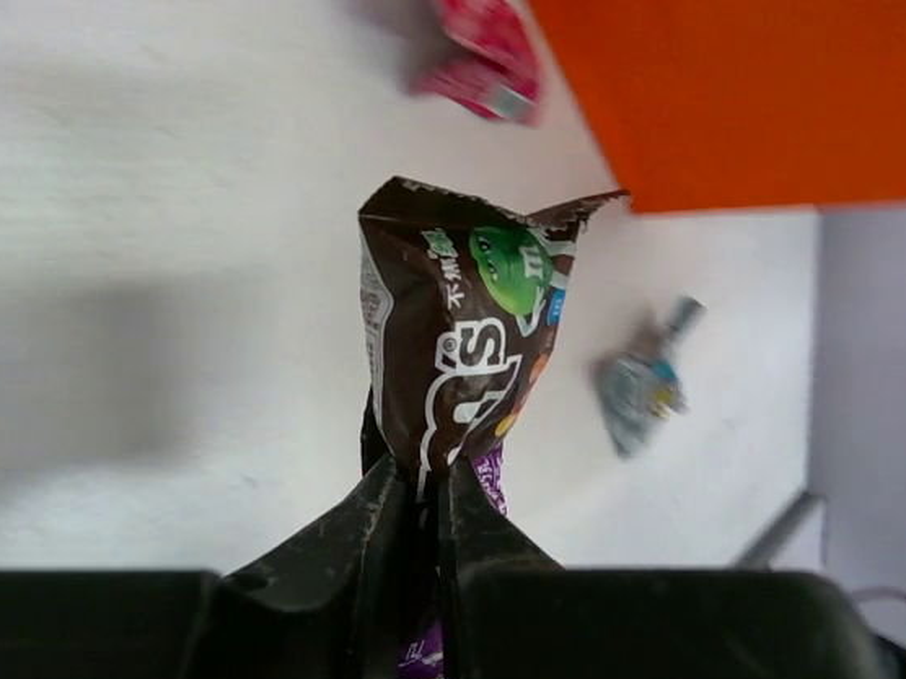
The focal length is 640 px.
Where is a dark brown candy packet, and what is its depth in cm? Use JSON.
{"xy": [463, 292], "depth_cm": 11.9}
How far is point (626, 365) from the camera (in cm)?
37.9
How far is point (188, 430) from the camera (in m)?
0.209
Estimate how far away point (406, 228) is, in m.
0.118
